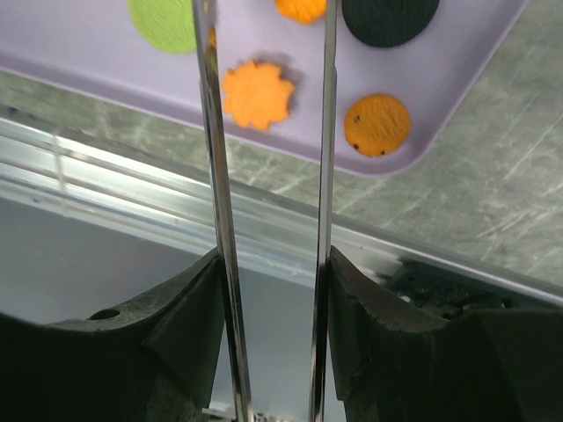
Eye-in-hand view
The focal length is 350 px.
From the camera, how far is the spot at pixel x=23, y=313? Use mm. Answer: Roughly 457 millimeters
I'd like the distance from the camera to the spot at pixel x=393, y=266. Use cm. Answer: Roughly 32.0 centimeters
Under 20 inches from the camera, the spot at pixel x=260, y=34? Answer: Yep
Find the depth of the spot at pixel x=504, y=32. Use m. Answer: Roughly 0.172 meters
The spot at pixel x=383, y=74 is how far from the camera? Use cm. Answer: Roughly 19.9 centimeters
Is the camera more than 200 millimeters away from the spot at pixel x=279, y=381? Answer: Yep
